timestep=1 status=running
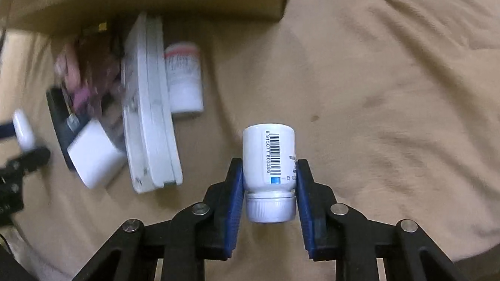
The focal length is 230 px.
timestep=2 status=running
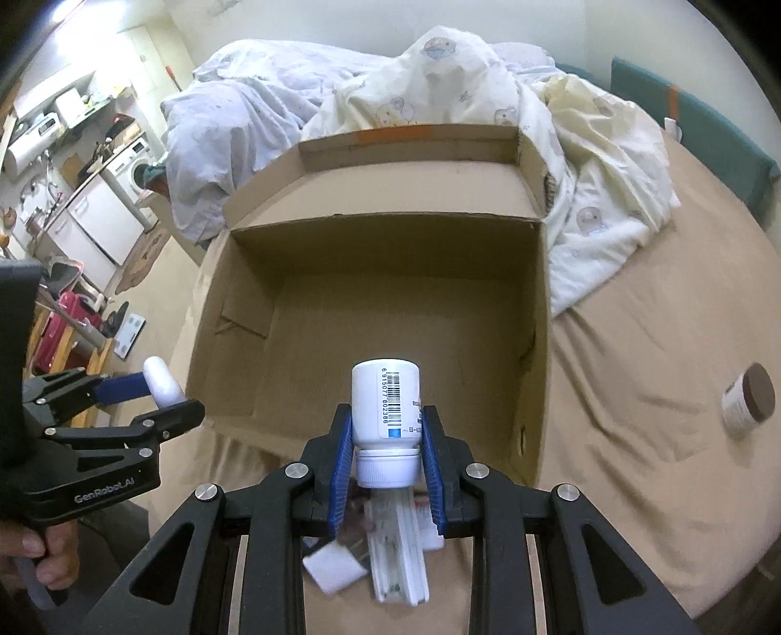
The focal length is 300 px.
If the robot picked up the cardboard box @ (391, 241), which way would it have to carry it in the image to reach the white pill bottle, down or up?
down
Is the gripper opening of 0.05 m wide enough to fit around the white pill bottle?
yep
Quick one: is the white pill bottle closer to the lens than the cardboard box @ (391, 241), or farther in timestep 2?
closer
